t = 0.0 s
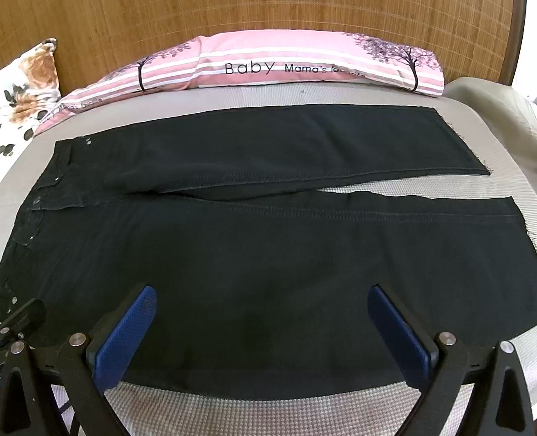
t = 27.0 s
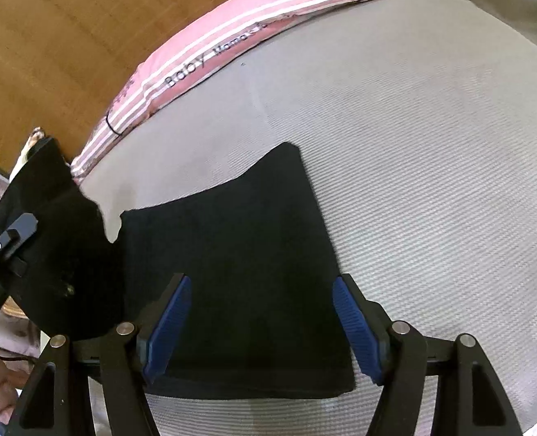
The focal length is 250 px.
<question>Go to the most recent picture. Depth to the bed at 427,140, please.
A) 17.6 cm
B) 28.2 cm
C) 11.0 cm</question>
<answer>A</answer>
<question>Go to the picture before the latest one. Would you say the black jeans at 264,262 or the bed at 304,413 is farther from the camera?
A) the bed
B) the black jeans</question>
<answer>B</answer>
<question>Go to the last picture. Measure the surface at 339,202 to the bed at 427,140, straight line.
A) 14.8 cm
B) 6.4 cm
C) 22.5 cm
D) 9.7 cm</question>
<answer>D</answer>
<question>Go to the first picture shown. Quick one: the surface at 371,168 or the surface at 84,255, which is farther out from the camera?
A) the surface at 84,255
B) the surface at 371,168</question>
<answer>B</answer>
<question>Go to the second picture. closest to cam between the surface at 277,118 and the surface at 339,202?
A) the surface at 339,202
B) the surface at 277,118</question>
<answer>A</answer>
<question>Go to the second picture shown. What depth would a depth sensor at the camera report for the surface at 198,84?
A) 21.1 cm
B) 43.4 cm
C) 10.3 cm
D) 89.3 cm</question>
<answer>B</answer>
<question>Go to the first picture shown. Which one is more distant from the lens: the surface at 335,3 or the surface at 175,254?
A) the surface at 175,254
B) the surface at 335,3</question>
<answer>B</answer>
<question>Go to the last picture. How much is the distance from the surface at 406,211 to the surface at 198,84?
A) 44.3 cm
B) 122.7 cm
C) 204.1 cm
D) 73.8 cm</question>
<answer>A</answer>
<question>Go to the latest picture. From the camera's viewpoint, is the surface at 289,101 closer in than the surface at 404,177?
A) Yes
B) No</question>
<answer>B</answer>
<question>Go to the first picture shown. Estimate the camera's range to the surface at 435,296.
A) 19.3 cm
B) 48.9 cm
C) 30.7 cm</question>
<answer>A</answer>
